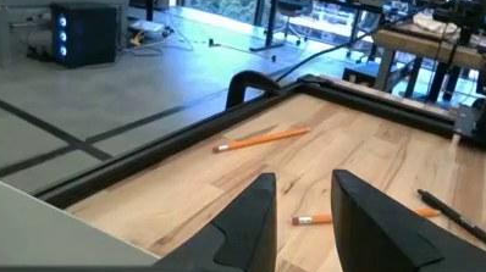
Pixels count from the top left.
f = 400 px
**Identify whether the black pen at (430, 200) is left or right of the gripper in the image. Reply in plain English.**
Relative to the gripper, the black pen at (430, 200) is on the right.

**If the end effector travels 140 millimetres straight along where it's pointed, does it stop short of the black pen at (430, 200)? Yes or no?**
yes

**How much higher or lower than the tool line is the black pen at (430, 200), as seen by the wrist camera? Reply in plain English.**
The up/down move of the end effector in its own frame that lines it up with the black pen at (430, 200) is 201 millimetres down.

